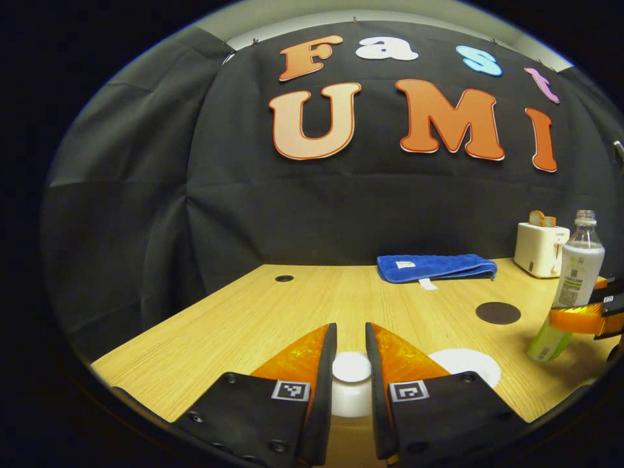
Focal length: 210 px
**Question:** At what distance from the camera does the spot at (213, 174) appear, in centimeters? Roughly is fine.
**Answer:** 67 cm.

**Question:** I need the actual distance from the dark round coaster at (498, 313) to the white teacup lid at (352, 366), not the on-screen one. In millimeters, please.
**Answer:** 379 mm.

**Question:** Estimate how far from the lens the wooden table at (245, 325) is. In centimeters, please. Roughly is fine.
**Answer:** 35 cm.

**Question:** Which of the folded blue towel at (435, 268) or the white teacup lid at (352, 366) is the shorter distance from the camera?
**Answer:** The white teacup lid.

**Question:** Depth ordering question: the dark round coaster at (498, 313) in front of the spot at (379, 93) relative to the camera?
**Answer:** Yes.

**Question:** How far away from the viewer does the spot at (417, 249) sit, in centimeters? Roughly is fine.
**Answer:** 61 cm.

